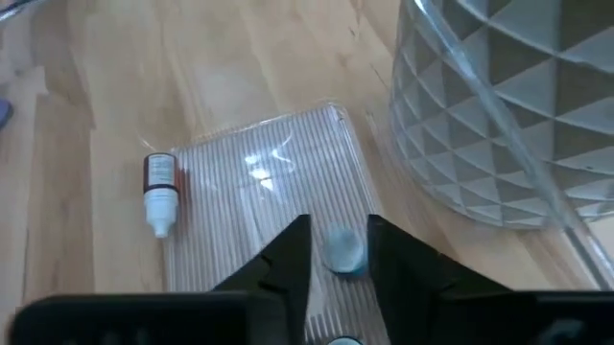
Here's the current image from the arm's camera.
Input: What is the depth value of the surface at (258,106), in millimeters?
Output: around 210 millimeters
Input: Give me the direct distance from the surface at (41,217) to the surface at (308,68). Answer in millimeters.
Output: around 201 millimeters
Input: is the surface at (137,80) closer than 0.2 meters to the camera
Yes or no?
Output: no
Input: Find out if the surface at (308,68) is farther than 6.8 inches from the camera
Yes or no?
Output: yes
